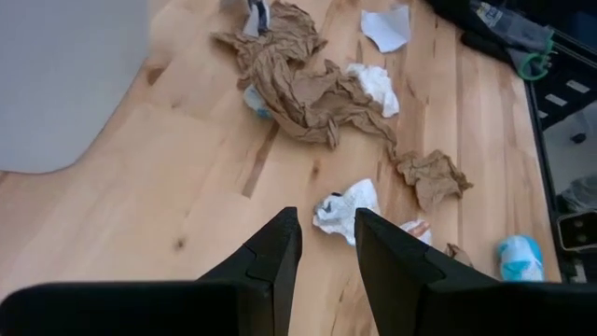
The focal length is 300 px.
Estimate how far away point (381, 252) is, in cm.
8.0
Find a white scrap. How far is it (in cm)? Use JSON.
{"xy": [386, 28], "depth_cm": 45.9}
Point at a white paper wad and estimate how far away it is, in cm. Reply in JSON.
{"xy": [345, 210], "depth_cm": 28.5}
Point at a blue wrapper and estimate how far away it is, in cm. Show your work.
Pixel: (518, 257)
Opposite edges: (499, 261), (542, 257)
Apparent size = √((542 − 499)² + (261 − 257)²) = 43 px
Real size ≈ 4.2 cm
Depth = focal length × real size ÷ apparent size = 300 × 4.2 ÷ 43 = 29.3 cm
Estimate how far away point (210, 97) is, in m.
0.313
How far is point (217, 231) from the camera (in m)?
0.254
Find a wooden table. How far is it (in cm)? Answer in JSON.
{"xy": [168, 196], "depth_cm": 25.5}
